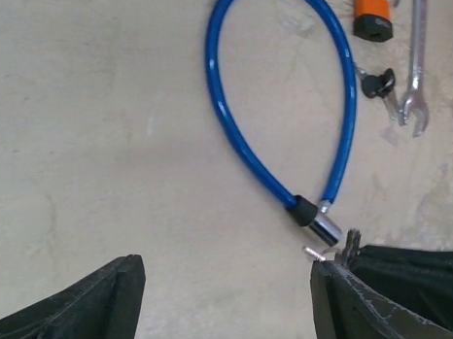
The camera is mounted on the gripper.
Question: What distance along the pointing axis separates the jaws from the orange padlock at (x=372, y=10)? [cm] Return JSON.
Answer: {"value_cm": 35.2}

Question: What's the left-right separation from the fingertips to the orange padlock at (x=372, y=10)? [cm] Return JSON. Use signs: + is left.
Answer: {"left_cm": -13.8}

